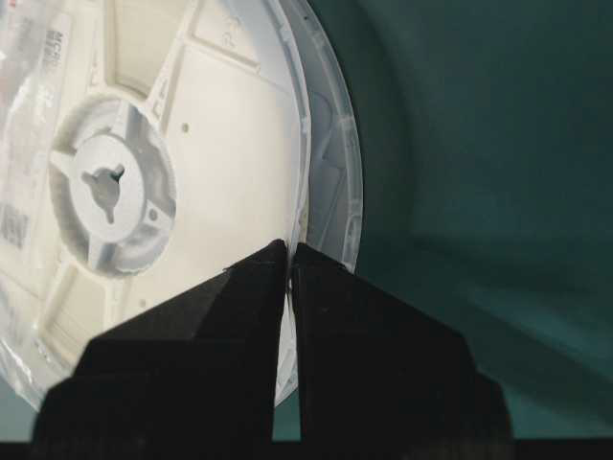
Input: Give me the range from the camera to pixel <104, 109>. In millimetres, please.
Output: 202 mm
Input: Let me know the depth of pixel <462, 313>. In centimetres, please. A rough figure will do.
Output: 15 cm
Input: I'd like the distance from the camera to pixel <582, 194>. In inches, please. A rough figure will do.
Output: 5 in
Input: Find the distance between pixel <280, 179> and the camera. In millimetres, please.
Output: 178 mm
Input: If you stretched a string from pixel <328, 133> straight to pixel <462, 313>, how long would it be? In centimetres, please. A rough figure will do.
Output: 6 cm
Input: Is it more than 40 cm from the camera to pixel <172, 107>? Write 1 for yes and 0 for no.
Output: 0
